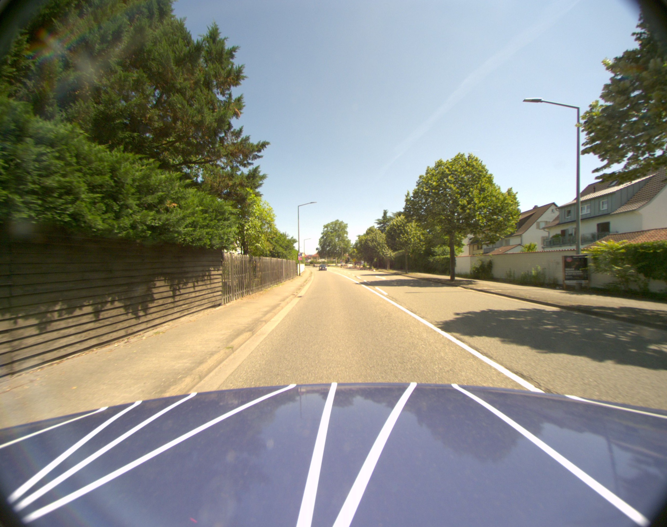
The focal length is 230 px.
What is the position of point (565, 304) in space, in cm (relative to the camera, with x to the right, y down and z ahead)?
(922, 154, 937)

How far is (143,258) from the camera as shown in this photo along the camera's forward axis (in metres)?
4.93

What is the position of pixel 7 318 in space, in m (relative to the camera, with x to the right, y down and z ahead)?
(-4.11, 0.66, 2.94)

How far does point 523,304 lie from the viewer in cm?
917

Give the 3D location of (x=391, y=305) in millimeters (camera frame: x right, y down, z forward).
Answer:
(2436, 1654, 9998)

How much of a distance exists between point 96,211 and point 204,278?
3889 mm

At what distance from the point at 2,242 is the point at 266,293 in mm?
9808

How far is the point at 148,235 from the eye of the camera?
14.6ft

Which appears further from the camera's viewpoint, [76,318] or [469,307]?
[469,307]

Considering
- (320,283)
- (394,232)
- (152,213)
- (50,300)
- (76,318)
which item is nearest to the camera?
(50,300)

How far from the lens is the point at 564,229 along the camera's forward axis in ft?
97.2

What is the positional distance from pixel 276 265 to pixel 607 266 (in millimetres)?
16598

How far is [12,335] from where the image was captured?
2986mm

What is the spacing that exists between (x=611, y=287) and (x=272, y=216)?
14.6 m

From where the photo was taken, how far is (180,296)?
238 inches

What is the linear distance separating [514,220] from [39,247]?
1721 cm

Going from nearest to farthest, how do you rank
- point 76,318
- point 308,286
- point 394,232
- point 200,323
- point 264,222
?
point 76,318
point 200,323
point 264,222
point 308,286
point 394,232

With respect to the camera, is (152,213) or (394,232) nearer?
(152,213)

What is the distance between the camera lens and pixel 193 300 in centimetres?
650

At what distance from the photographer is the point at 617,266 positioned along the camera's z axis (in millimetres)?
9248

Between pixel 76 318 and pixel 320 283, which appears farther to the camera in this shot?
pixel 320 283

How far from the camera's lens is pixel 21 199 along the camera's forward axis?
103 inches

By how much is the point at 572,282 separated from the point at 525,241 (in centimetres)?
3661
